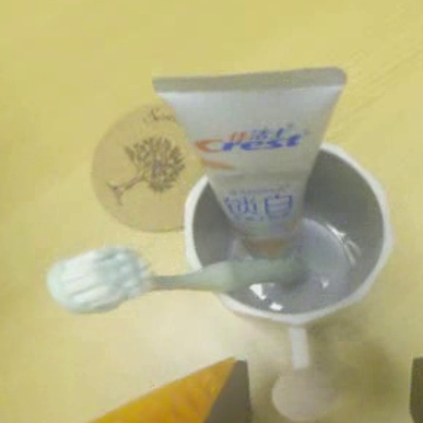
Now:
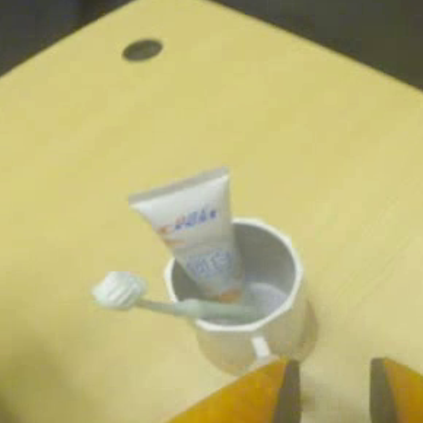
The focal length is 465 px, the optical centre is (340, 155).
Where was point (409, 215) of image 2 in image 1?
[383, 70]
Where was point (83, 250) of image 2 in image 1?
[12, 58]
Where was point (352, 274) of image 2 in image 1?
hidden
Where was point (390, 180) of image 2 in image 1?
[372, 30]
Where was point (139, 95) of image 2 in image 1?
out of view
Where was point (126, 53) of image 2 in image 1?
out of view
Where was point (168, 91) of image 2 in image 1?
out of view
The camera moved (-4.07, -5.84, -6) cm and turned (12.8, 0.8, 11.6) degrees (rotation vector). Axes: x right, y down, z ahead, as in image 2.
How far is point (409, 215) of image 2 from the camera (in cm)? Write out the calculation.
In image 1: (383, 70)
Lens distortion: too large to triangulate
Estimated depth ≈ 40.0 cm
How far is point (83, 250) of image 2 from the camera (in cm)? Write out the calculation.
In image 1: (12, 58)
Lens distortion: too large to triangulate
Estimated depth ≈ 34.6 cm
